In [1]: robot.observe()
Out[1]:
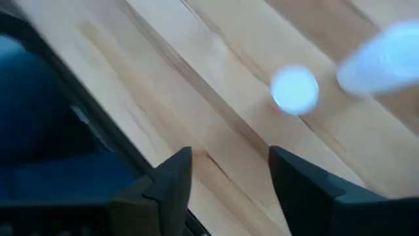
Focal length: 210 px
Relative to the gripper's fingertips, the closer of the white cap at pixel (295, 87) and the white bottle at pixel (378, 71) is the white cap.
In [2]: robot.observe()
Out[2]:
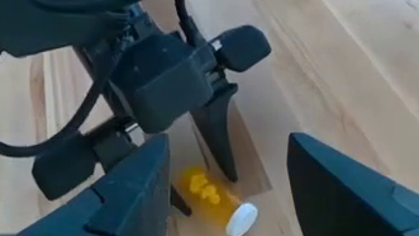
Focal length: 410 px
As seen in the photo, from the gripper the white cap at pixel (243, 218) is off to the right.
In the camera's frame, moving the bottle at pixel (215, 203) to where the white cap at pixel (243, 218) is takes 1.9 centimeters right, 0.6 centimeters down and 1.5 centimeters back.
